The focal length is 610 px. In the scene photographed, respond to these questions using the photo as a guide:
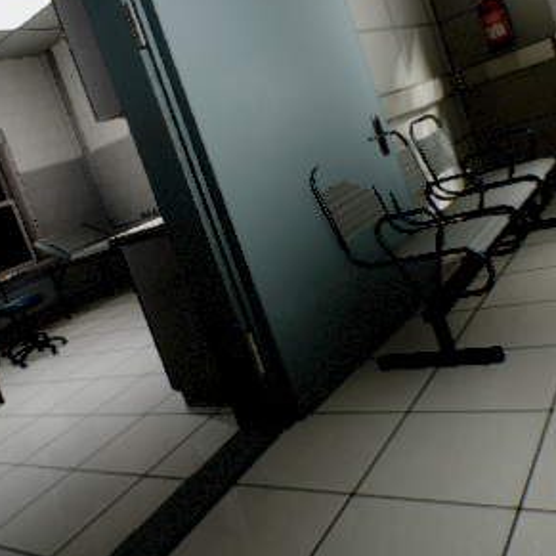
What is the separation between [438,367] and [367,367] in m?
0.36

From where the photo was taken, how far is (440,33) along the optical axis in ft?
16.9

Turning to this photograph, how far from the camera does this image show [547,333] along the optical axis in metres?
2.70

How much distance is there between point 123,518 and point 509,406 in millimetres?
1453

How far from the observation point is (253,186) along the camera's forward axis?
8.23 feet

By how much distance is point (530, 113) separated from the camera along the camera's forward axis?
16.6 ft

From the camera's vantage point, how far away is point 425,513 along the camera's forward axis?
72.8 inches

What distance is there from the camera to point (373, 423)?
2.44 m

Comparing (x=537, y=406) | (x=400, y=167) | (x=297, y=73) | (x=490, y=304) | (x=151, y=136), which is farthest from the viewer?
(x=400, y=167)

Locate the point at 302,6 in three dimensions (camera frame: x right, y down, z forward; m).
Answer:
(0.12, -1.36, 2.95)

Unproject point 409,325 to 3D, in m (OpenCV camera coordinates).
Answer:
(0.67, 0.23, 3.30)

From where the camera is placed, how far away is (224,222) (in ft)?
7.90

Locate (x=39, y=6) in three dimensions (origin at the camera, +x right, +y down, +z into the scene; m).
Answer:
(-2.48, -2.82, 5.89)

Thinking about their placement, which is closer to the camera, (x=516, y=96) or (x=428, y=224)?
(x=428, y=224)

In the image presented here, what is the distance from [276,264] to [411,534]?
114cm

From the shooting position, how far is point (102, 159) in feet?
25.4

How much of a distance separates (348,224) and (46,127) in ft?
20.0

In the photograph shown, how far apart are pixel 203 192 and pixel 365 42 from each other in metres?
2.15

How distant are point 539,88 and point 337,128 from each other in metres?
2.73

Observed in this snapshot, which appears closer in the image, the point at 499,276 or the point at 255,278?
the point at 255,278

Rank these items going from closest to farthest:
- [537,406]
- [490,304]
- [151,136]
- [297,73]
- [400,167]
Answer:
[537,406]
[151,136]
[297,73]
[490,304]
[400,167]

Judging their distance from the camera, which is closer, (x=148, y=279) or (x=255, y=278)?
(x=255, y=278)

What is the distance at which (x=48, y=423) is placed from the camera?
370 cm
